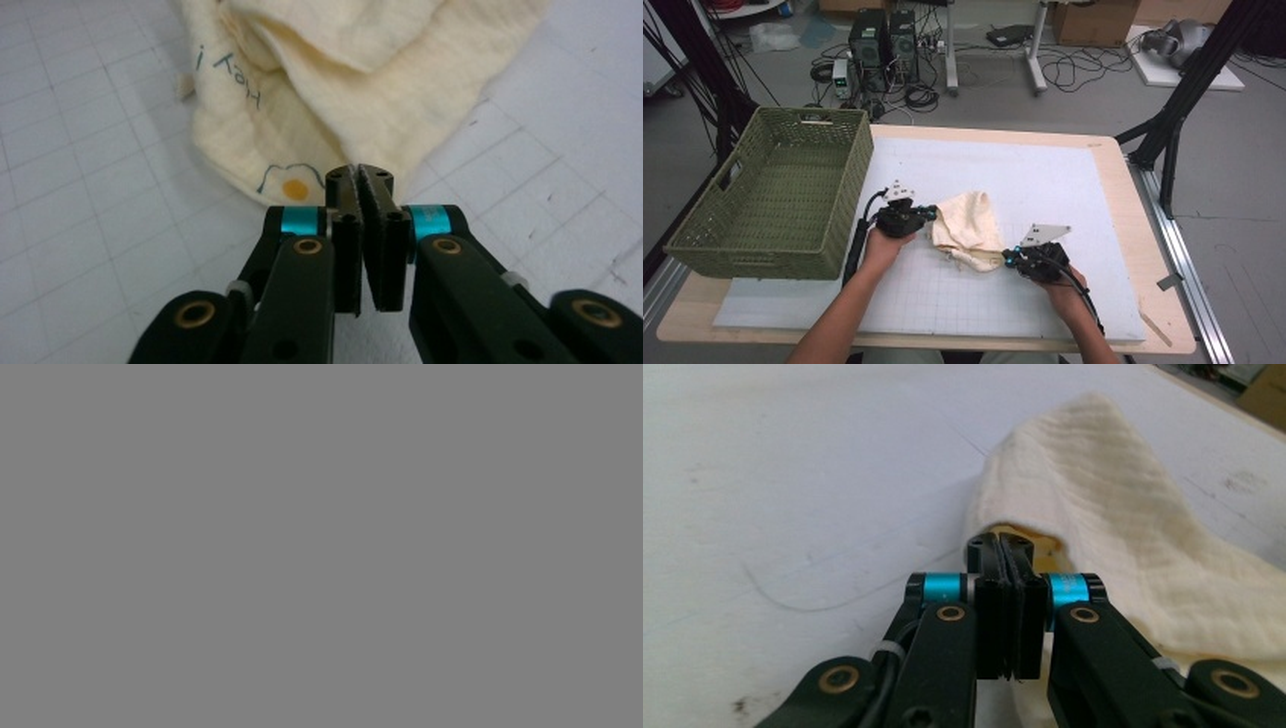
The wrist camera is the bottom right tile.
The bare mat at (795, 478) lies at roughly 17 cm from the camera.
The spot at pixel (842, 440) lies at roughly 19 cm from the camera.
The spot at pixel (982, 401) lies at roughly 26 cm from the camera.
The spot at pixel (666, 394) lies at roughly 19 cm from the camera.
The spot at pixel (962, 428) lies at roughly 23 cm from the camera.
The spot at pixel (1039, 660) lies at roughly 8 cm from the camera.
